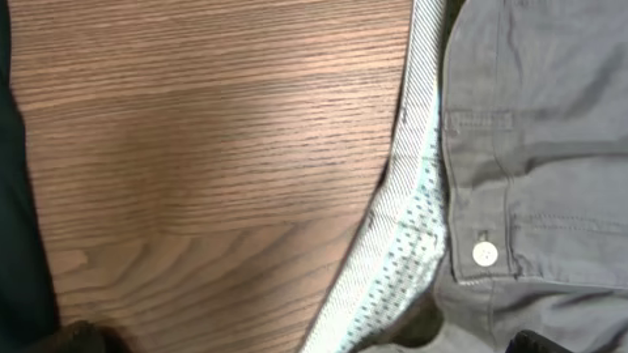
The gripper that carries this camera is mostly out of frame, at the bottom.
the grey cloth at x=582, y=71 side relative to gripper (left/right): right
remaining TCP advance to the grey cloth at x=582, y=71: 20.9 cm
